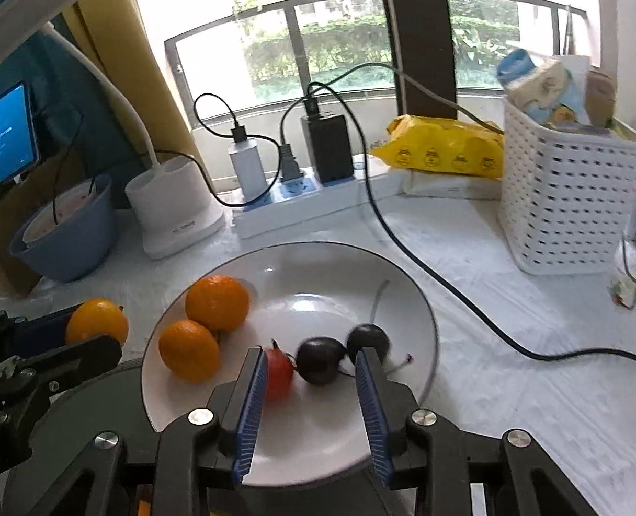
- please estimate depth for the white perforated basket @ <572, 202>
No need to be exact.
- 16 cm
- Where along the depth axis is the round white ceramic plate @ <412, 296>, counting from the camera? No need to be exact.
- 19 cm
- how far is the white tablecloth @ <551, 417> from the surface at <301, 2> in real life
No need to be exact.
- 191 cm
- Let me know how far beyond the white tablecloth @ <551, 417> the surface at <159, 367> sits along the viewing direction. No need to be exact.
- 5 cm
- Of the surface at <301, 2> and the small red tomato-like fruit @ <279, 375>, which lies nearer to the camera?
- the small red tomato-like fruit @ <279, 375>
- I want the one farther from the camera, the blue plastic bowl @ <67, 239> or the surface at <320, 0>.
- the surface at <320, 0>
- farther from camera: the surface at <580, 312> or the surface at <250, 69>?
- the surface at <250, 69>
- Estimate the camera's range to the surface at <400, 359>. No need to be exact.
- 17 cm
